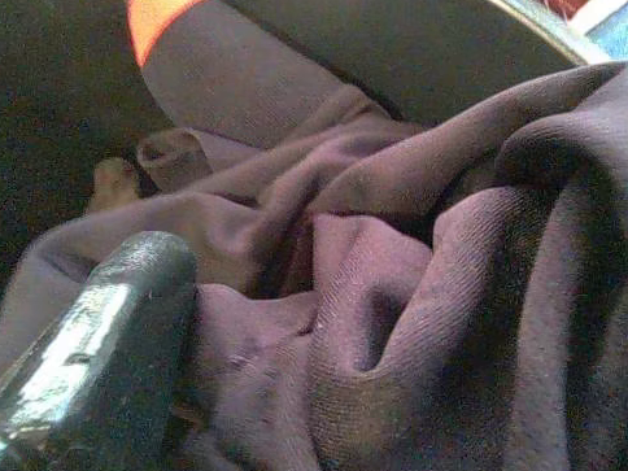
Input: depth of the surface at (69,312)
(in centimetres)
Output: 7.1
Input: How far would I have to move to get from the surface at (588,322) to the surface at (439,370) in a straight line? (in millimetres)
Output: 19
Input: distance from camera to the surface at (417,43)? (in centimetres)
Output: 16.3
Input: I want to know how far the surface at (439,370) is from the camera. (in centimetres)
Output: 6.5
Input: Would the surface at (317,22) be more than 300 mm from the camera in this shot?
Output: No
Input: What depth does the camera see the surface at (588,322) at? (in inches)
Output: 2.5
